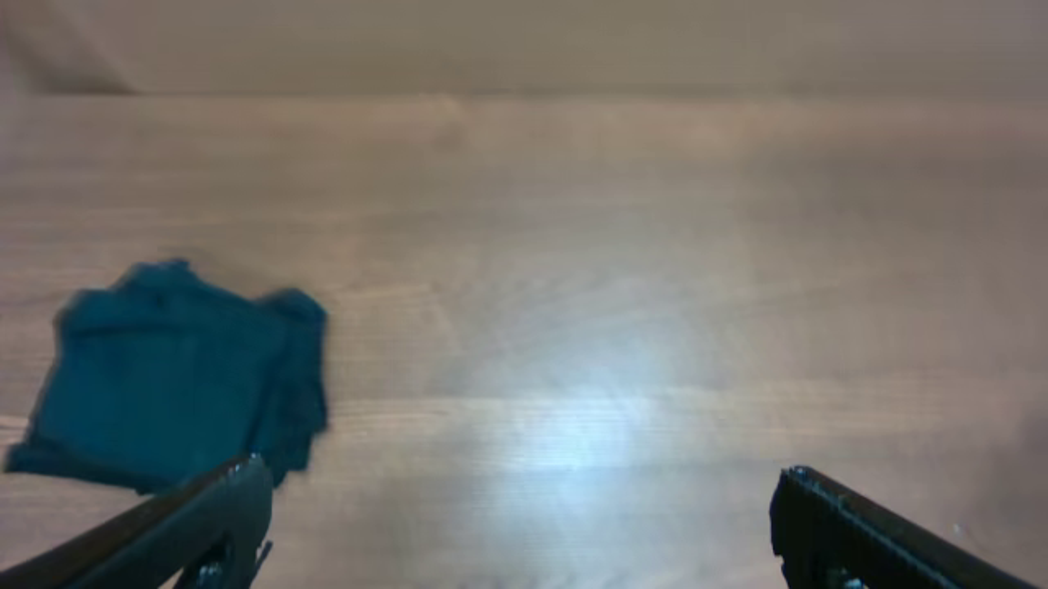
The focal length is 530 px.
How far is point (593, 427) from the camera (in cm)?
51.4
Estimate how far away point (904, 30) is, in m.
0.609
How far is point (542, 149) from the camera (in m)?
0.632
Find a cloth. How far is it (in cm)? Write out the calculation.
Position in the image: (184, 386)
Endpoints: (55, 359), (325, 403)
Size in pixels = √((325 - 55)² + (403 - 359)²) = 274 px
Actual size ≈ 22.1 cm
Depth = focal length × actual size / size in pixels = 530 × 22.1 / 274 = 42.7 cm
